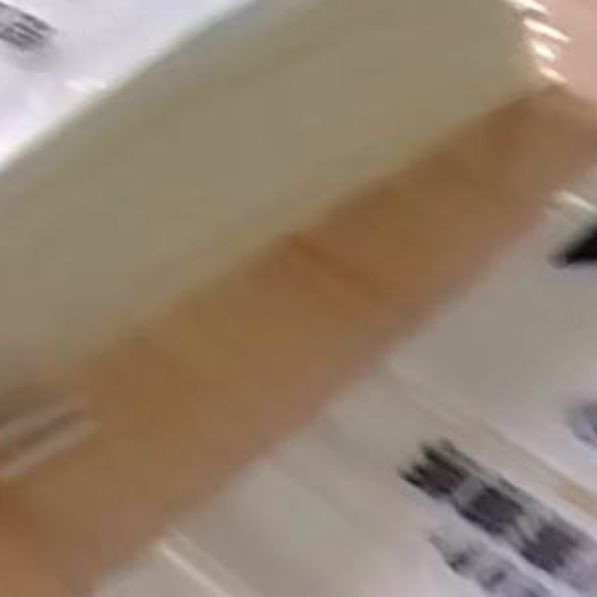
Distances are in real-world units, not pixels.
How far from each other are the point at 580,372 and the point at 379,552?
0.16 m

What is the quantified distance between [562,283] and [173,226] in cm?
21.9

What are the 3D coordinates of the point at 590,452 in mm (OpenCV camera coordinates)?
(142, 76, 603)

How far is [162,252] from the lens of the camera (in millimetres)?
635

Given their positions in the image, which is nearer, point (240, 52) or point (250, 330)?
point (240, 52)

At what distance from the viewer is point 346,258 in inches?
27.13

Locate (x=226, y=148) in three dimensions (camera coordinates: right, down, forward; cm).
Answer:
(-3.7, -7.6, 61.9)

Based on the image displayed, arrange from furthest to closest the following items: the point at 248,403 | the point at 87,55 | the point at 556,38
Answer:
the point at 556,38 → the point at 248,403 → the point at 87,55

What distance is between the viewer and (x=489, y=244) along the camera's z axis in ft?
2.30

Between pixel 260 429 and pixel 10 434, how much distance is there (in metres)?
0.13

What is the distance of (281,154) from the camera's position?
0.65 meters

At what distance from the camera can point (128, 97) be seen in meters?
0.57

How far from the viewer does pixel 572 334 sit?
656mm

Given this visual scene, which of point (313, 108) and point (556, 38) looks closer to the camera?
point (313, 108)

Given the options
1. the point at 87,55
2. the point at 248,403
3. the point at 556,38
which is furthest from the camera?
the point at 556,38

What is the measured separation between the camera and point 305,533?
55.9 centimetres

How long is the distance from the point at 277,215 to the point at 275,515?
7.39 inches

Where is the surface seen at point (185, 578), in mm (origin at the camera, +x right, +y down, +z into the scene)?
(-50, 125, 527)

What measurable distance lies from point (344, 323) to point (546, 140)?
0.757 feet

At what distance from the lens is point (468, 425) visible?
0.61 meters

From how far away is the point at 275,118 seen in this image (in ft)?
2.08

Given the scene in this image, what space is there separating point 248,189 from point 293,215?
0.05 metres
